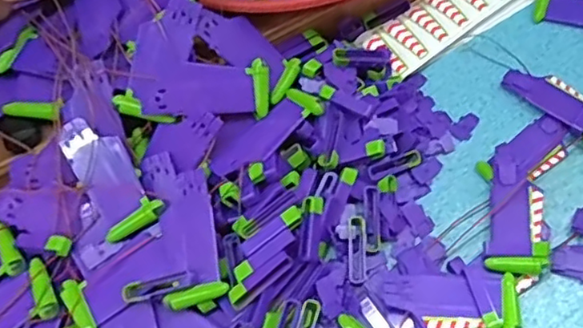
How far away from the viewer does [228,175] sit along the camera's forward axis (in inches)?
17.59

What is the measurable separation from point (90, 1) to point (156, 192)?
156 millimetres

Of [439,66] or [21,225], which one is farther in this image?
[439,66]

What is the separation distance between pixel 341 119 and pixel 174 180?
0.128 metres

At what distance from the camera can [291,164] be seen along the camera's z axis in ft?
1.457

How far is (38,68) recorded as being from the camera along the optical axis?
47.8 cm

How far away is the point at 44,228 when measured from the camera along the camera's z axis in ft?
1.502

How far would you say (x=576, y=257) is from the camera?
40.7cm

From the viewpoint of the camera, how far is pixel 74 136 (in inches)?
17.79

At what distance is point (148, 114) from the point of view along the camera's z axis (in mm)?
442

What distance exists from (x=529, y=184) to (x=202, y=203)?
0.236m

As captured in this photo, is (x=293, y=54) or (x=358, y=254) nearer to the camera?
(x=358, y=254)

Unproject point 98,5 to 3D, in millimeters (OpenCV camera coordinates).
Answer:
(-143, -121, 474)

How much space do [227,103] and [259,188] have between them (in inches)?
2.70

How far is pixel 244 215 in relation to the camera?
43.9 cm

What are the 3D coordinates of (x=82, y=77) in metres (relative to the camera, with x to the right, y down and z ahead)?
(-0.145, -0.062, 0.451)

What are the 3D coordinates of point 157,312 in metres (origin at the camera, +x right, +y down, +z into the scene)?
(-0.087, 0.098, 0.435)

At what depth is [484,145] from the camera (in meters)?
0.463

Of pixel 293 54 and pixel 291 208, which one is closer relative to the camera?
pixel 291 208

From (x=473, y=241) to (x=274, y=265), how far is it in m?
0.144

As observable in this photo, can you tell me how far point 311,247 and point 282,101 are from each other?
0.388ft
